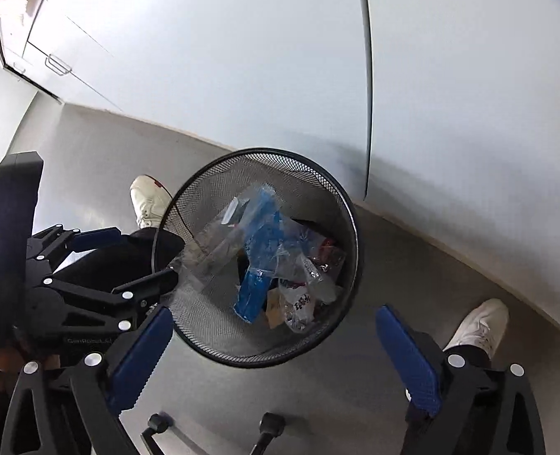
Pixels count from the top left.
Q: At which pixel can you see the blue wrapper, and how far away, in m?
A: x=259, y=257, 0.407 metres
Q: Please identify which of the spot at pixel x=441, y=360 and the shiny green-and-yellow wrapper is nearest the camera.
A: Not found
